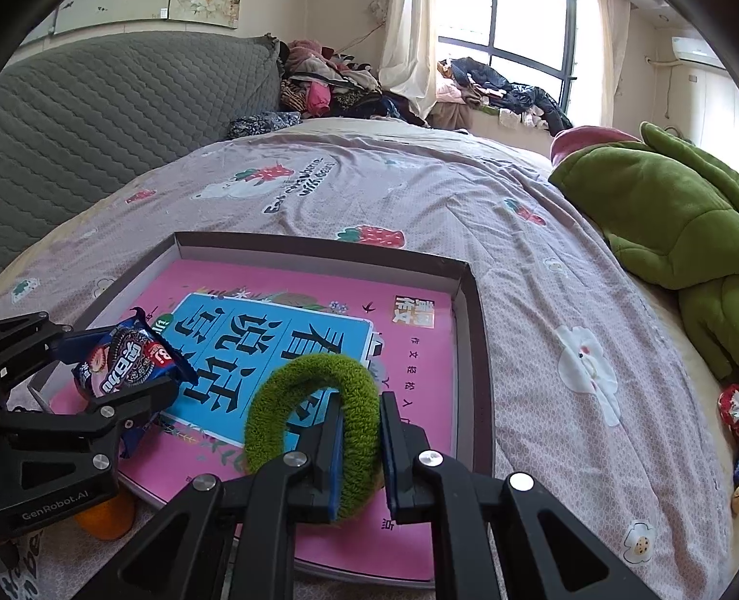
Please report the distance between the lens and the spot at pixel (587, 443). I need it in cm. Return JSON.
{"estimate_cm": 13.5}

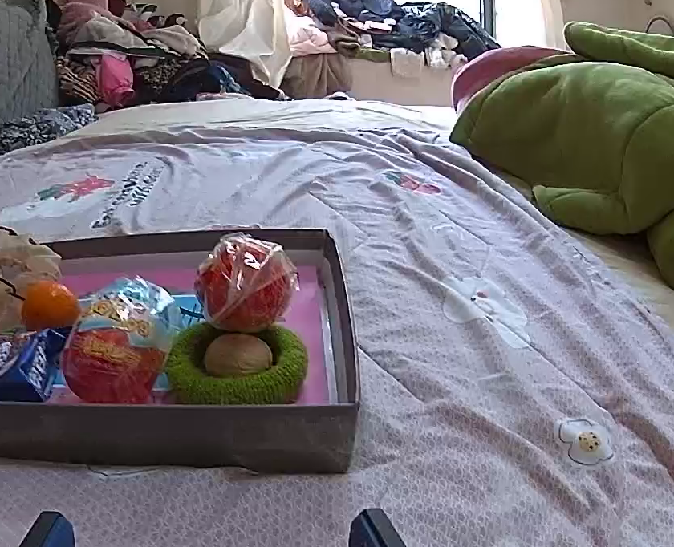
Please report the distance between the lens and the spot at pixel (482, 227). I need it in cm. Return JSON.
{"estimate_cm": 52.2}

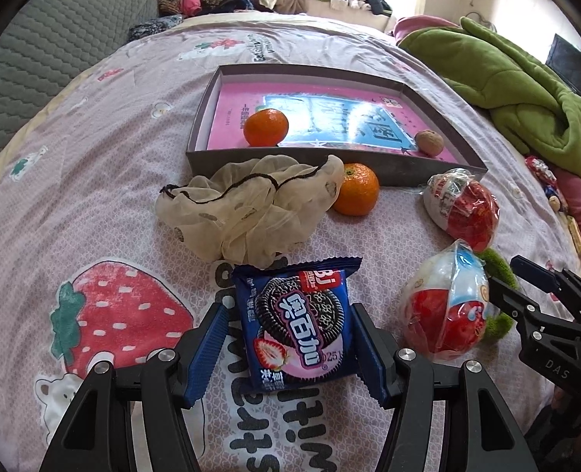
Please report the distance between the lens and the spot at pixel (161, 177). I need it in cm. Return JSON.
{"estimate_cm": 17.5}

